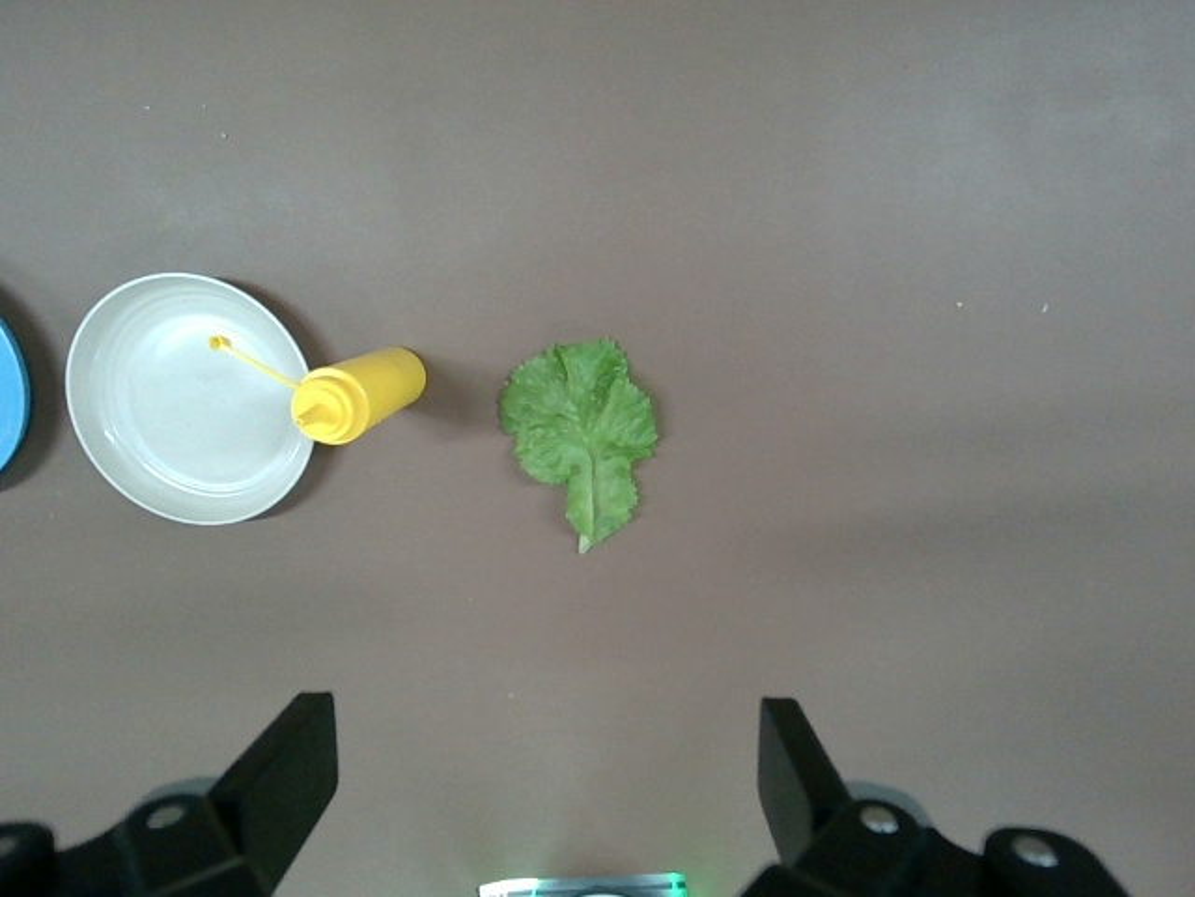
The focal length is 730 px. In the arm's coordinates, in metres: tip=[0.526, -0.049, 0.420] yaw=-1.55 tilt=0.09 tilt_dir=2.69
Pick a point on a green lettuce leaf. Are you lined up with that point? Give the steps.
Green lettuce leaf: at (574, 412)
Spot straight below the gripper: (605, 425)
Gap right in the image ≈ -0.024 m
Gap up in the image ≈ 0.010 m
Image right, in the arm's axes = (cos(yaw), sin(yaw)) = (cos(-1.55), sin(-1.55)) = (0.021, -1.000)
Image up, in the arm's axes = (-sin(yaw), cos(yaw)) = (1.000, 0.021)
Move = gap right * image right + gap up * image up = -0.024 * (0.021, -1.000) + 0.010 * (1.000, 0.021) = (0.009, 0.024) m
Target = tip + move = (0.526, -0.049) + (0.009, 0.024) = (0.535, -0.025) m
Distance to move = sqrt(0.009^2 + 0.024^2) = 0.026 m
Lined up (within 0.02 m)? 0.026 >= 0.02, so no
